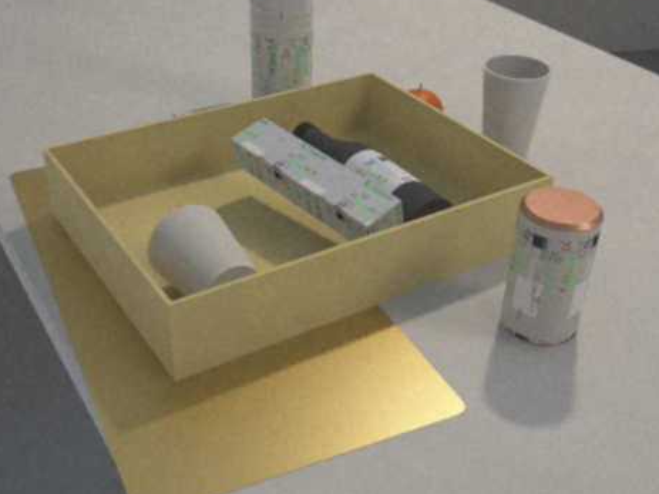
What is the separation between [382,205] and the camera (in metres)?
0.802

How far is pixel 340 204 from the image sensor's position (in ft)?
2.658

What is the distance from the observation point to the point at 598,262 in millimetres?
863

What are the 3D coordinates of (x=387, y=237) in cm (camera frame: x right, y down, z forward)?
(5.0, -0.9, 75.9)

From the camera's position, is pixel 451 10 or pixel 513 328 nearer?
pixel 513 328

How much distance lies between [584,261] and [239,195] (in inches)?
15.22

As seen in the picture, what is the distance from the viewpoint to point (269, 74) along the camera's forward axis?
1.051 metres

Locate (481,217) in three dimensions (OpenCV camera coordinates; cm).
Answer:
(14.0, -2.8, 81.7)

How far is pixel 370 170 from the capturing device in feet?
2.888

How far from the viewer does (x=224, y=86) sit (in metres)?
1.197

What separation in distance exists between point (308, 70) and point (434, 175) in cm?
20.9

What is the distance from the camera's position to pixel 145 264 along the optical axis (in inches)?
32.76

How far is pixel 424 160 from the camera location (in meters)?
1.010

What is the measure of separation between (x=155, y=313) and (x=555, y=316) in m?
0.325

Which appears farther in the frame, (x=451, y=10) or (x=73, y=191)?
(x=451, y=10)

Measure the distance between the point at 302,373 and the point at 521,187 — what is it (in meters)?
0.280
